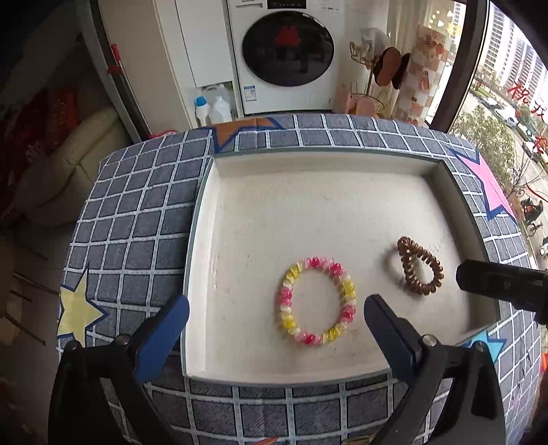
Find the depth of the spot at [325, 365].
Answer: Looks like 141 mm.
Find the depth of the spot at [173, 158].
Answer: Looks like 267 mm.
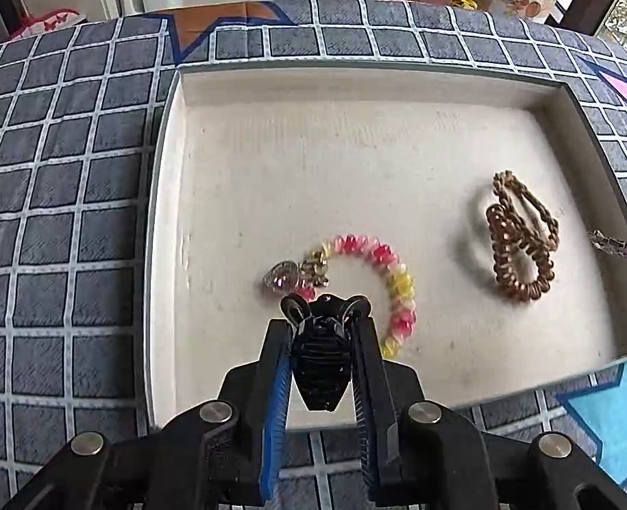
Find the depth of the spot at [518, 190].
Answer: Looks like 252 mm.
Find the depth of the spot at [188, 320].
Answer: Looks like 213 mm.
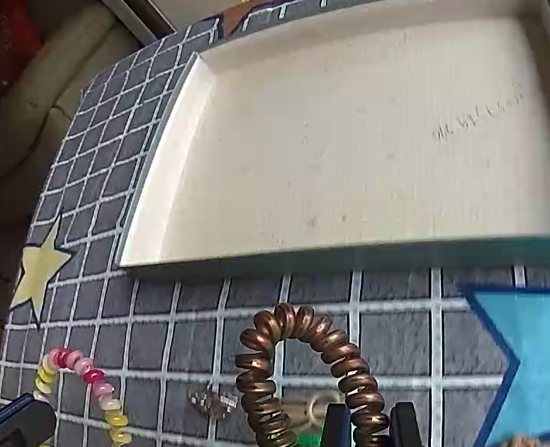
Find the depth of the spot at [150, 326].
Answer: Looks like 294 mm.
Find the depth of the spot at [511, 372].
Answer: Looks like 170 mm.
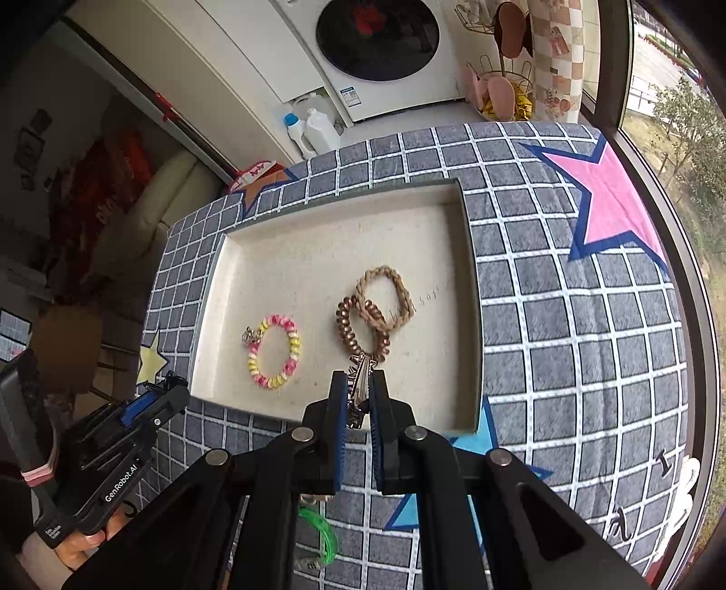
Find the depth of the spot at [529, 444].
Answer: Looks like 163 mm.
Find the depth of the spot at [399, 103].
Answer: Looks like 1061 mm.
